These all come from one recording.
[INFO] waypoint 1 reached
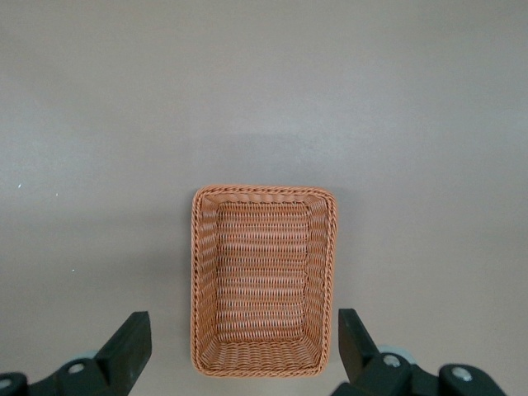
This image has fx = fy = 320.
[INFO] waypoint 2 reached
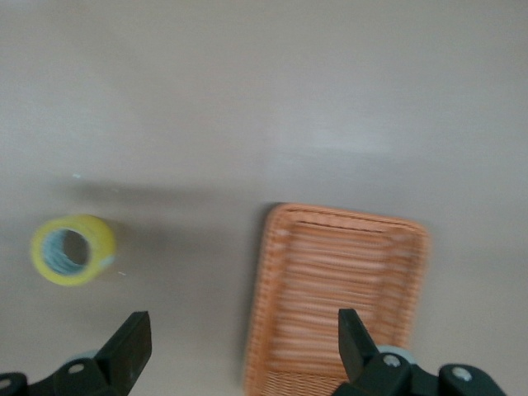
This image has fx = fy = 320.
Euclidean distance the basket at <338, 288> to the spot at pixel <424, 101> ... 340 mm
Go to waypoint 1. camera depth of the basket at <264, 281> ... 605 mm
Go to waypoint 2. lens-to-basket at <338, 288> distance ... 544 mm
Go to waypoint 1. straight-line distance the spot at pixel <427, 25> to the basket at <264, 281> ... 558 mm
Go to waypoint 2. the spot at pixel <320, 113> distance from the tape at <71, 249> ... 479 mm
